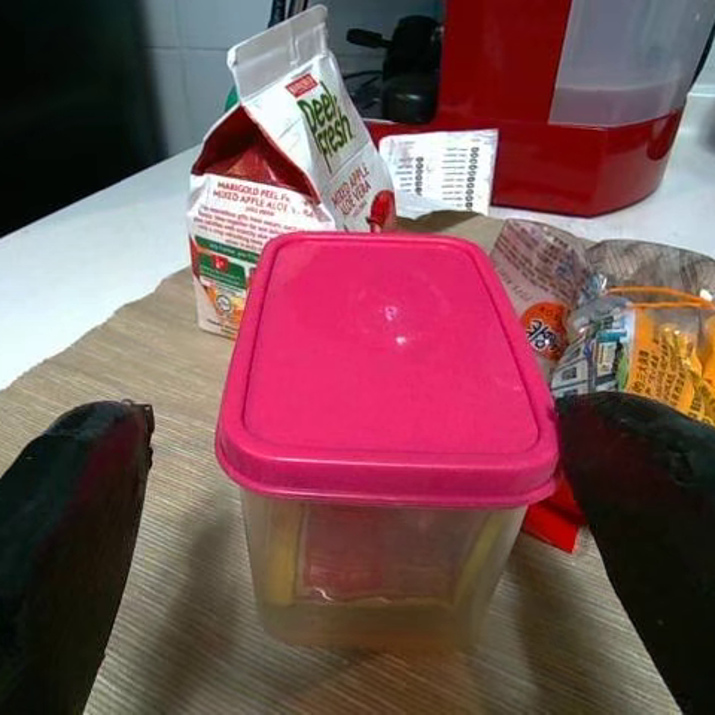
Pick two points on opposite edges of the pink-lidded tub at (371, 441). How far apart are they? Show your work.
Actual span ≈ 5.9 cm
Endpoints: (215, 441), (557, 441)
Apparent span = 557 - 215 = 342 px
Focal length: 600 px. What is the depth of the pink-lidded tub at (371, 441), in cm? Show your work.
Depth = focal length · actual span / apparent span = 600 · 5.9 / 342 = 10.4 cm
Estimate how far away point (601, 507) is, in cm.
8.8
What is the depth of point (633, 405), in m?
0.086
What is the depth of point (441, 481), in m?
0.097
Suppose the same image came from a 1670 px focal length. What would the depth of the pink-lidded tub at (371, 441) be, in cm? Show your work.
Depth = focal length · actual span / apparent span = 1670 · 5.9 / 342 = 28.8 cm
